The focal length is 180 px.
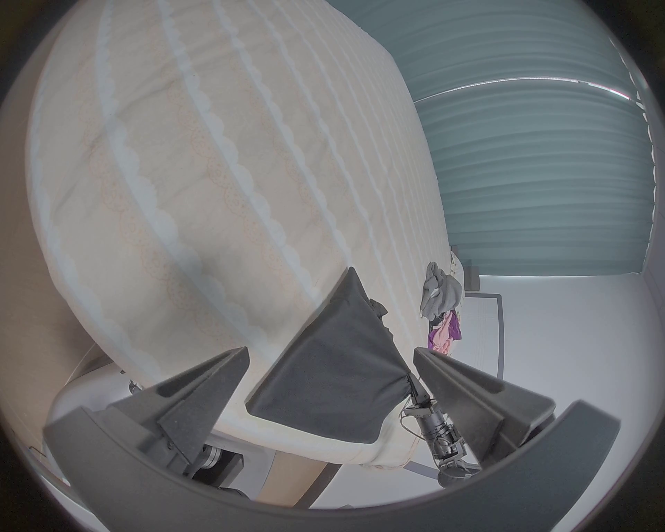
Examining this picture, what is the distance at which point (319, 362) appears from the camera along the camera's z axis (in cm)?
19.0

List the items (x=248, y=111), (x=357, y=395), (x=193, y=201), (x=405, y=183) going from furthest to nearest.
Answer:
(x=405, y=183) → (x=357, y=395) → (x=248, y=111) → (x=193, y=201)

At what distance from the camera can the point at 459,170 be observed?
1.153 metres

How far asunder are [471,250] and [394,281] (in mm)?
1712

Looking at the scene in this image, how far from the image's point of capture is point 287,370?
0.521 ft

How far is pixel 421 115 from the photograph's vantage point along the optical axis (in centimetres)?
104.1

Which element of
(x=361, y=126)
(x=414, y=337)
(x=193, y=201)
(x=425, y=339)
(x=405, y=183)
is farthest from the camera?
(x=425, y=339)

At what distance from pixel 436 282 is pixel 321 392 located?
57.3cm

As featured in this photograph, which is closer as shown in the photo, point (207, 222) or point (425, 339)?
point (207, 222)

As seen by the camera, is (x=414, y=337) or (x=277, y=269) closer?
(x=277, y=269)

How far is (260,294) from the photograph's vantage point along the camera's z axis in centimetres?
15.3

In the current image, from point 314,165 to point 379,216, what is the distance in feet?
0.548

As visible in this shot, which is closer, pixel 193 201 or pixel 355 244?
pixel 193 201

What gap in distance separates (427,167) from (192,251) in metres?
1.005

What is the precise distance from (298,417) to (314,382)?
0.153ft

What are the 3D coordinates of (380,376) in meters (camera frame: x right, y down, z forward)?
(0.089, 0.205, 0.295)

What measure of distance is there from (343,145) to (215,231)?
226 mm

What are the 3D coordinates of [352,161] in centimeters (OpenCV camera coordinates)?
(3.2, -16.6, 25.9)

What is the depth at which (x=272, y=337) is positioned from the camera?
16.0 cm

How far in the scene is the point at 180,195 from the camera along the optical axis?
0.330 ft

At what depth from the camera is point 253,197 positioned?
5.76 inches

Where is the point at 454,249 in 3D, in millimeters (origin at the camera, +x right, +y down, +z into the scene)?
(1217, -169, 1577)

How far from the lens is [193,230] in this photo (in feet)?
0.361
